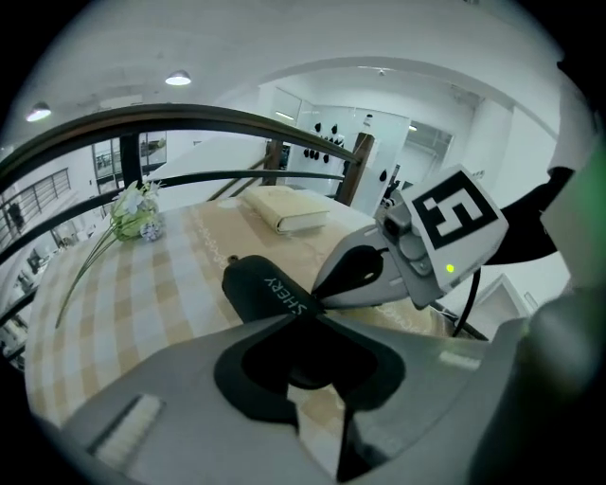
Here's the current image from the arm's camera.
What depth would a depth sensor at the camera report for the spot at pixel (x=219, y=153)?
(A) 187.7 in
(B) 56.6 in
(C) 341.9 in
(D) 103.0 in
(B) 56.6 in
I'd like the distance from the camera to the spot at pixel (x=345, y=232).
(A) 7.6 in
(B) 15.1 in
(B) 15.1 in
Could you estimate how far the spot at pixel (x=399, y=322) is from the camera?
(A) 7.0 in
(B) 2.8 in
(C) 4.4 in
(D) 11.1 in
(A) 7.0 in
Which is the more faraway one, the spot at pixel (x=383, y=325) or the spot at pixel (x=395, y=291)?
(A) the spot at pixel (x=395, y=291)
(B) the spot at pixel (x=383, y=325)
(B) the spot at pixel (x=383, y=325)
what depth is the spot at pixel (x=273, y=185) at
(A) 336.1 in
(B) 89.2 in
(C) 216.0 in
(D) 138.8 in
(B) 89.2 in
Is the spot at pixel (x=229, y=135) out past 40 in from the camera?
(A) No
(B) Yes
(B) Yes
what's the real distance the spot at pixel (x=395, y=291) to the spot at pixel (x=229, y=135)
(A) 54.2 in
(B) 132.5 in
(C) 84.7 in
(C) 84.7 in
